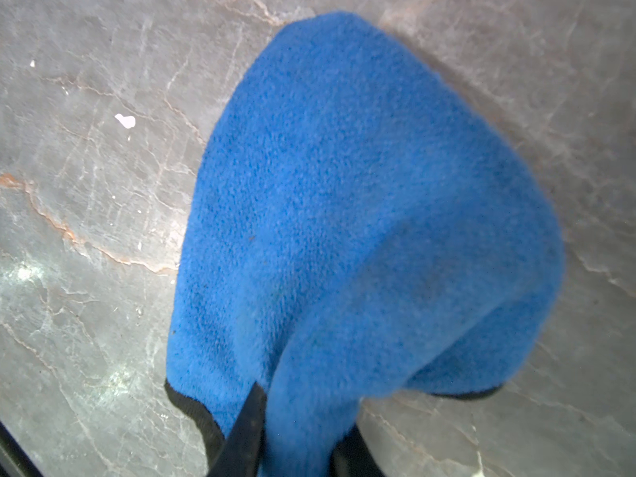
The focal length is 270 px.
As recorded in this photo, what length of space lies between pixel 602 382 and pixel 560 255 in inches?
1.87

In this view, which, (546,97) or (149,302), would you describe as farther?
(149,302)

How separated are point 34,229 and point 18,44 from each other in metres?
0.093

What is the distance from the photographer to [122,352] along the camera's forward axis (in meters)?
0.134

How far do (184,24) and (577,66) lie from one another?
158 mm

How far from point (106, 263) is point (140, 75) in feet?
0.297

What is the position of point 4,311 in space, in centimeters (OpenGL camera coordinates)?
(-18.7, -4.1, -14.2)

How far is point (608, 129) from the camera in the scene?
10.4 cm

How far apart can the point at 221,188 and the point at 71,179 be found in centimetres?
9.2

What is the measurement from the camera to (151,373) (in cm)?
13.3

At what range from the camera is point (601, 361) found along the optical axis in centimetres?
11.0

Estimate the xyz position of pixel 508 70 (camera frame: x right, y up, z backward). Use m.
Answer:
(0.070, 0.058, -0.106)

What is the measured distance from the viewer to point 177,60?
119mm

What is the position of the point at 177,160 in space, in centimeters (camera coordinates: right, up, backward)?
(-6.8, 3.5, -12.2)

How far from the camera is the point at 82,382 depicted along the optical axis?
0.456 feet

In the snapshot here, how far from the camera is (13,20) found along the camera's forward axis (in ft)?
0.419

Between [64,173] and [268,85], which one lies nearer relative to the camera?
[268,85]

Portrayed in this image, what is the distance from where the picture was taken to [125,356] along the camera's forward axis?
134 millimetres

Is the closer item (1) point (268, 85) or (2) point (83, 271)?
(1) point (268, 85)

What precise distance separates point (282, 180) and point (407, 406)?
10.4 cm

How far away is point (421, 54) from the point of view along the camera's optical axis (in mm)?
108
